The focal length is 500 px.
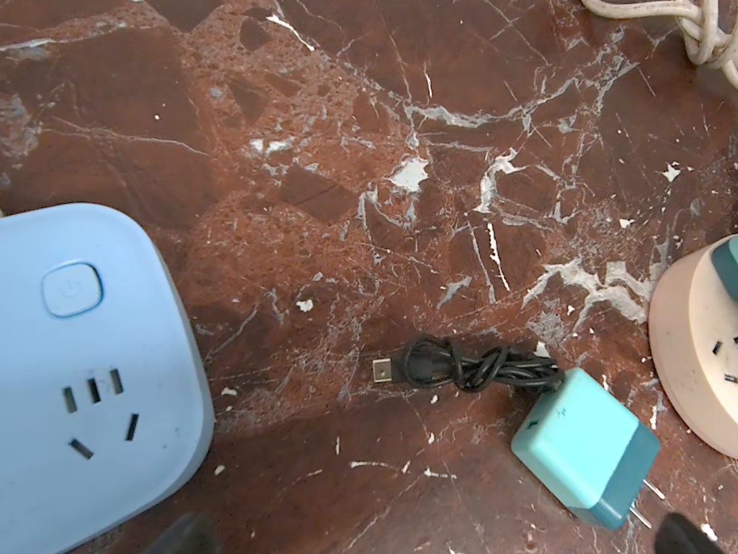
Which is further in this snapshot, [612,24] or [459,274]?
[612,24]

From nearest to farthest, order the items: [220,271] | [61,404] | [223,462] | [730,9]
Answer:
[61,404] < [223,462] < [220,271] < [730,9]

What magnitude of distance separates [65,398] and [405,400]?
0.115 meters

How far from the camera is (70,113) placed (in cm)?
22.2

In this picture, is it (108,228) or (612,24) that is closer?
(108,228)

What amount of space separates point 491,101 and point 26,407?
0.754ft

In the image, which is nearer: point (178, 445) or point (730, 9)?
point (178, 445)

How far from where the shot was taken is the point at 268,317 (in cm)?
20.9

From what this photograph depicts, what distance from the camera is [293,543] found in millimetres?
187

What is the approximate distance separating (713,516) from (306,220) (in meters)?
0.224

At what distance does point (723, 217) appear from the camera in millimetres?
262

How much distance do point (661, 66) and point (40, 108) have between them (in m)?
0.333

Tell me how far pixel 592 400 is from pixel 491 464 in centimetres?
4.9

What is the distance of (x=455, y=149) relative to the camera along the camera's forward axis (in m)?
0.247

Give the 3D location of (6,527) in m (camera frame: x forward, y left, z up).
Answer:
(0.151, 0.097, -0.064)

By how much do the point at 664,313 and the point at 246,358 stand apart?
190 millimetres

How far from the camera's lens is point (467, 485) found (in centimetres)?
20.0

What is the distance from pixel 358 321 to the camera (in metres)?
0.214

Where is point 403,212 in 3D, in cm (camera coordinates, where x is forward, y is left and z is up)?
(23.2, -1.8, 2.9)

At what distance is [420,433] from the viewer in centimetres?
20.4

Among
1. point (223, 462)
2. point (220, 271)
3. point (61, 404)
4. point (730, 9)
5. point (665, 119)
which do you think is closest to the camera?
point (61, 404)

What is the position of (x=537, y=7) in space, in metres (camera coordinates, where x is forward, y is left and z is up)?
(0.287, -0.104, 0.155)

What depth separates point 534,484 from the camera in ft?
0.670
